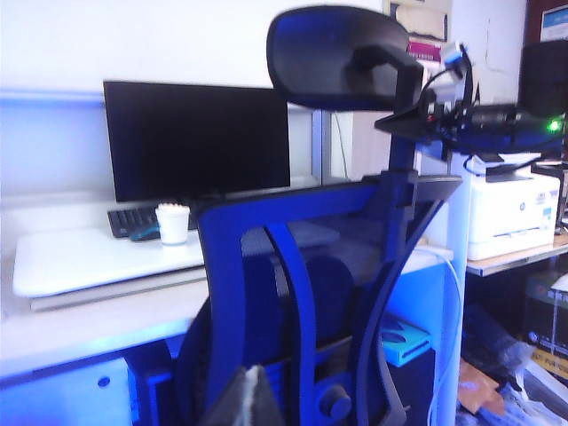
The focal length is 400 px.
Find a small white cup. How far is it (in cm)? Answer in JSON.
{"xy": [173, 223], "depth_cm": 93.2}
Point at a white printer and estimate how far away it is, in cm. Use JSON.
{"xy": [515, 213], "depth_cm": 127.2}
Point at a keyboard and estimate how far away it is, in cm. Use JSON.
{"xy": [133, 219], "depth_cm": 111.0}
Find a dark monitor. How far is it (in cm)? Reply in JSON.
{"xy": [196, 138], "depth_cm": 121.4}
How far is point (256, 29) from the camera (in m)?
1.359
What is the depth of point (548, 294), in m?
1.504
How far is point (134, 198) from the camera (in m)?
1.159
